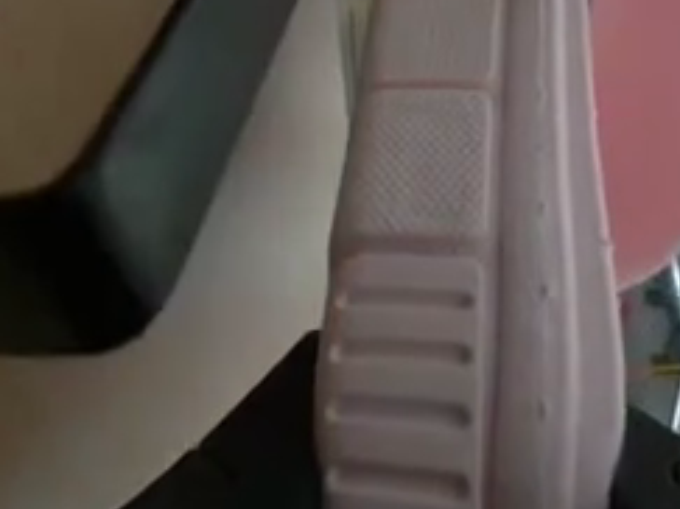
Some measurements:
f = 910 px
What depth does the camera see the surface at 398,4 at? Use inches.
3.6 in
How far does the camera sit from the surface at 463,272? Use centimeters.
7.6 cm
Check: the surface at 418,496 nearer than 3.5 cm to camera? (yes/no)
No
